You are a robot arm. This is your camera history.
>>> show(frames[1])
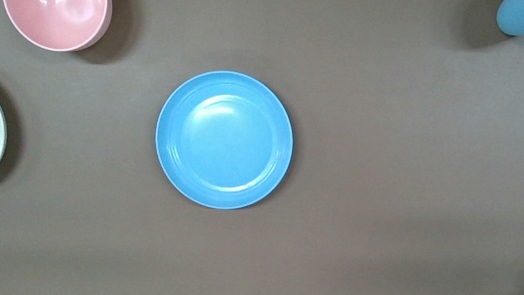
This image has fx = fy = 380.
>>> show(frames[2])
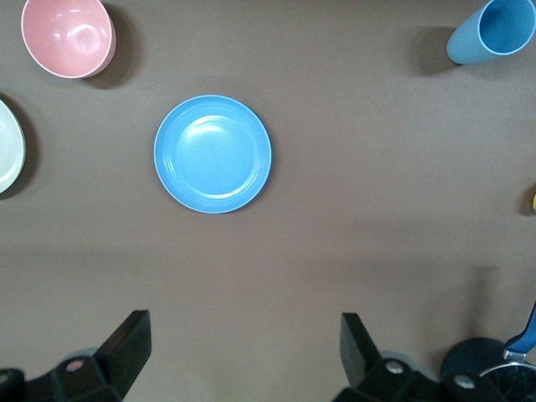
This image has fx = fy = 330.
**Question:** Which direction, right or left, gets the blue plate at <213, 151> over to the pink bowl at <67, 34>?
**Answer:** left

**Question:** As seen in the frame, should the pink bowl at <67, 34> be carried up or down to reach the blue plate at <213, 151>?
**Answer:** down

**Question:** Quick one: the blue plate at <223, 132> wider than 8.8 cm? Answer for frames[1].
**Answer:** Yes

